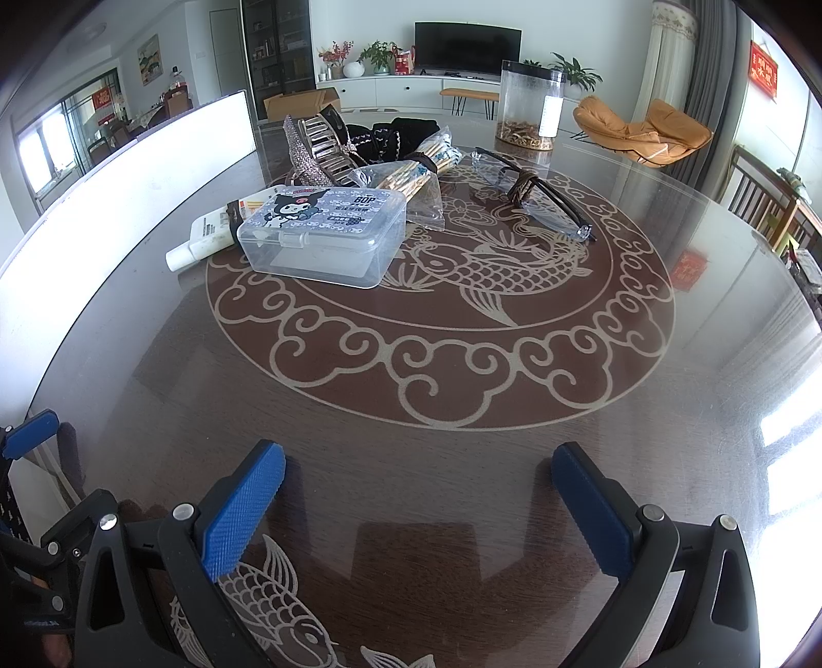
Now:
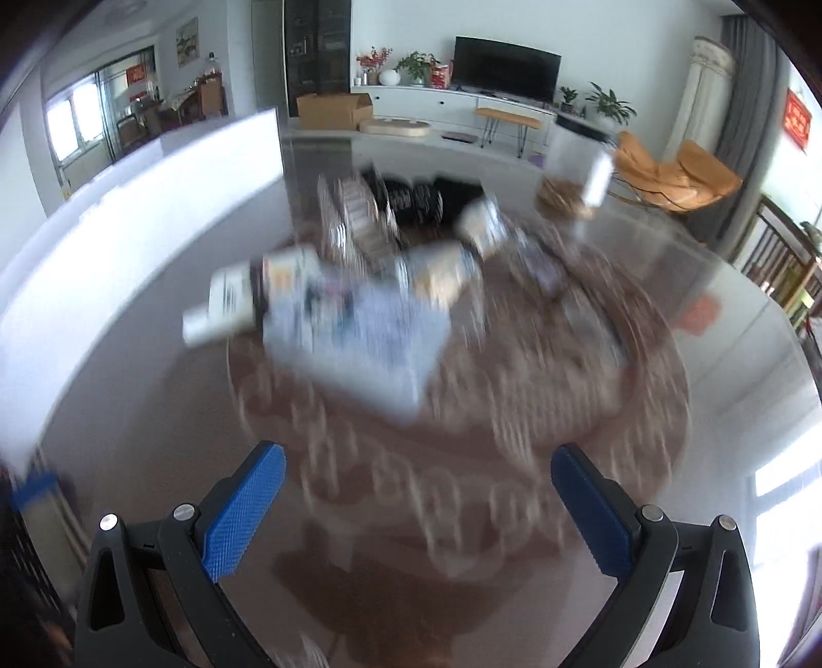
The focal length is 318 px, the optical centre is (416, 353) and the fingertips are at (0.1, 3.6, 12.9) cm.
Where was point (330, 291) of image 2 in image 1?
[297, 197]
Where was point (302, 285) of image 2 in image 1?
[272, 197]
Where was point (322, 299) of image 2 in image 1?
[290, 202]
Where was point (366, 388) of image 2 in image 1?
[332, 266]
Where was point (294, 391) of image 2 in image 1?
[266, 286]
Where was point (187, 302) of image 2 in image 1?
[170, 248]
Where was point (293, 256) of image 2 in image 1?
[266, 192]
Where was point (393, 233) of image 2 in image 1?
[353, 153]
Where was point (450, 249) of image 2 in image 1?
[407, 163]
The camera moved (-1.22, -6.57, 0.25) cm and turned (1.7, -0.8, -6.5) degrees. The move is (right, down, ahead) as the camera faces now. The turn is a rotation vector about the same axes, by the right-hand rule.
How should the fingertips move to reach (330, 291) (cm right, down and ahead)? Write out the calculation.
Match in image 1: (297, 197)
Lens distortion: too large to triangulate
Depth by eye ≈ 17.1 cm
Right of the camera ≈ -4.8 cm
Down from the camera ≈ -3.4 cm
From the fingertips = (right, down, depth) − fingertips = (-4.8, -3.4, 17.1) − (0.1, 3.6, 12.9) = (-4.9, -7.0, 4.2) cm
Between the fingers? no
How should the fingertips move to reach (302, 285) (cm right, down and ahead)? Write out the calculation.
Match in image 1: (272, 197)
Lens distortion: too large to triangulate
Depth by eye ≈ 17.3 cm
Right of the camera ≈ -6.6 cm
Down from the camera ≈ -3.9 cm
From the fingertips = (right, down, depth) − fingertips = (-6.6, -3.9, 17.3) − (0.1, 3.6, 12.9) = (-6.7, -7.5, 4.4) cm
Between the fingers? no
